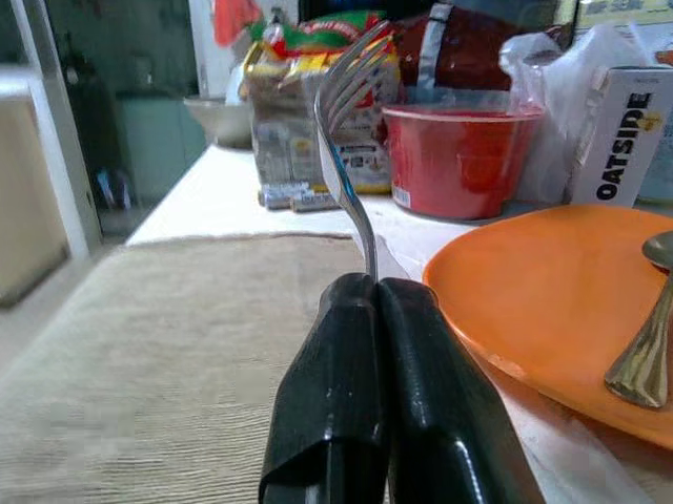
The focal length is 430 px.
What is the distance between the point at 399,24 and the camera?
445 millimetres

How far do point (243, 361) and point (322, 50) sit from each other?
0.336 meters

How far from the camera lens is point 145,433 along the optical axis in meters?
0.149

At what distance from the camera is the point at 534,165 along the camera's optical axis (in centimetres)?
35.0

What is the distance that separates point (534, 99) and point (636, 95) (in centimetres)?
6.7

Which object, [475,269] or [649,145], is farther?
[649,145]

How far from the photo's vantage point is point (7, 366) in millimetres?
181

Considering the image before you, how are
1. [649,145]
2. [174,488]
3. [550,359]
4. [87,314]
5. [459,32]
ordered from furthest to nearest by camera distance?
[459,32], [649,145], [87,314], [550,359], [174,488]

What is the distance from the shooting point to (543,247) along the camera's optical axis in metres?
0.272

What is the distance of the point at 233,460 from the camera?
139 mm

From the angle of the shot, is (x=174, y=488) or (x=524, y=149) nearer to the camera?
(x=174, y=488)

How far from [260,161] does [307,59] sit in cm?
10.5

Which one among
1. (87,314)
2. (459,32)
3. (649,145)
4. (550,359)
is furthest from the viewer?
(459,32)

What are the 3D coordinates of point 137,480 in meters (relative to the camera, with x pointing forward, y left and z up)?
(0.131, 0.063, -0.072)

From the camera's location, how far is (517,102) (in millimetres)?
352

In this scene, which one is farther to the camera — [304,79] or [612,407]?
[304,79]

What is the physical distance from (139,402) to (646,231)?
0.317 m

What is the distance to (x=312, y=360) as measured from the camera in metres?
0.068

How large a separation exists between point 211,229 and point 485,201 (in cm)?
22.1

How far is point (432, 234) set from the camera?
1.080 ft

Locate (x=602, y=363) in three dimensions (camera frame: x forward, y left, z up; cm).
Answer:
(17.2, -10.7, -4.6)

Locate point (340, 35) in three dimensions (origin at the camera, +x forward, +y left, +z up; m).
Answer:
(0.443, -0.001, 0.227)

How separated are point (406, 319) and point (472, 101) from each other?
388 mm
